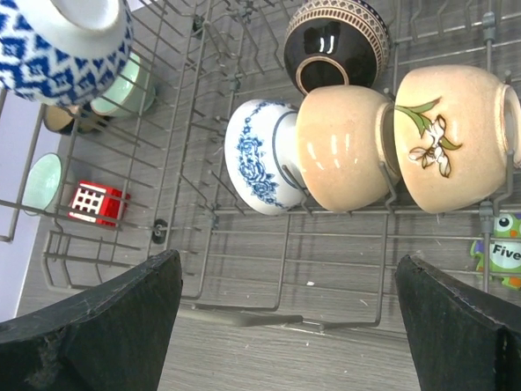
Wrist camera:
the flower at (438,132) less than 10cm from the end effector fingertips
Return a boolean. false
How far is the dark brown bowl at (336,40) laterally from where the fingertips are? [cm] right 4.2
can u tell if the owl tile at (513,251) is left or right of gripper right
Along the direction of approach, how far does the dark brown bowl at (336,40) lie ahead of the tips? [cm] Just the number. 26.7
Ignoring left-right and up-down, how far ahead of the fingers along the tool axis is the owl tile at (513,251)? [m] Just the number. 0.100
